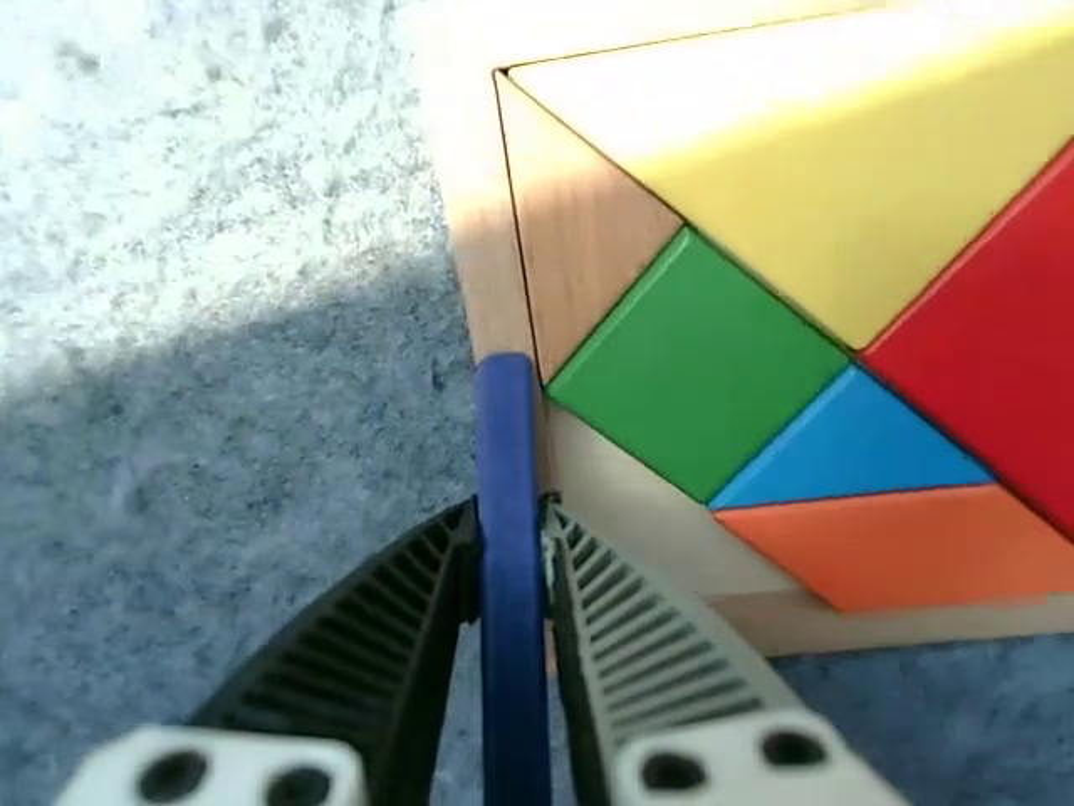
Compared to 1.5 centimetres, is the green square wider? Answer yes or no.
yes
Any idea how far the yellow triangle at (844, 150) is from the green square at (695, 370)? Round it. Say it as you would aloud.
four centimetres
